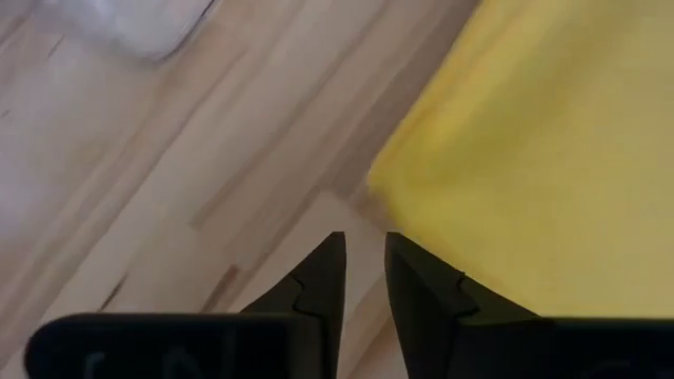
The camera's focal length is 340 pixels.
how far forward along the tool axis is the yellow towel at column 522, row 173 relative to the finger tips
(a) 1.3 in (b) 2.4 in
a
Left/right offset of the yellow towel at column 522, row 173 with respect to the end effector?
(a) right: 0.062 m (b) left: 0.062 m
a
